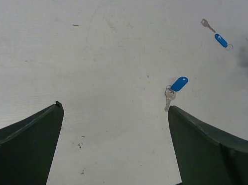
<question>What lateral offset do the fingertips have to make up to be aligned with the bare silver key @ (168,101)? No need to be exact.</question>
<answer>4 inches to the right.</answer>
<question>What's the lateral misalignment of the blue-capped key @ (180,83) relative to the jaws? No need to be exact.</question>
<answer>5 inches to the right.</answer>
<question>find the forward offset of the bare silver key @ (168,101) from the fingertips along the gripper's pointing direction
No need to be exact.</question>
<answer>6 inches.</answer>
